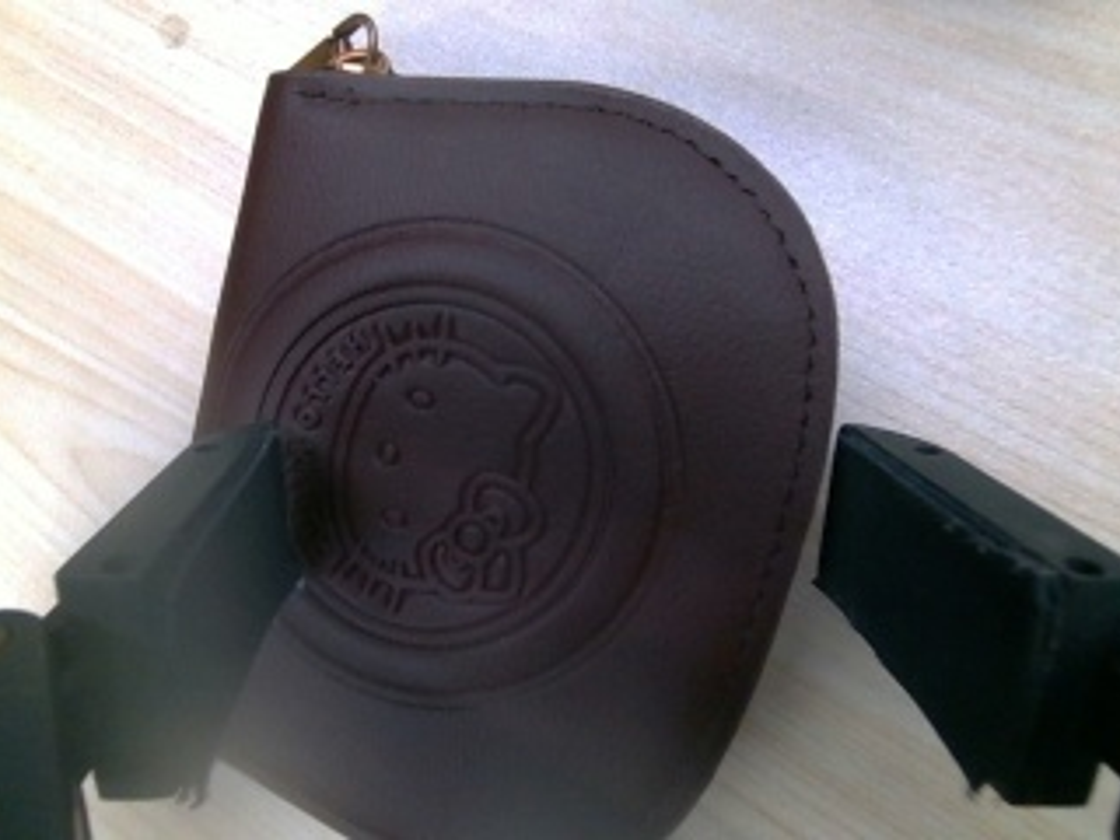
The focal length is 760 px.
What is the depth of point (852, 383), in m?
0.111
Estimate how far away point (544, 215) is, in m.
0.094
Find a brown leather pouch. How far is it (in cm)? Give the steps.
Position in the image: (526, 334)
Endpoints: (290, 450), (817, 477)
Size in pixels = sqrt((817 - 290)^2 + (477 - 450)^2) = 528 px
Physical size ≈ 6.7 cm
Depth = focal length * physical size / size in pixels = 760 * 6.7 / 528 = 9.6 cm
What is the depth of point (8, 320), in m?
0.151
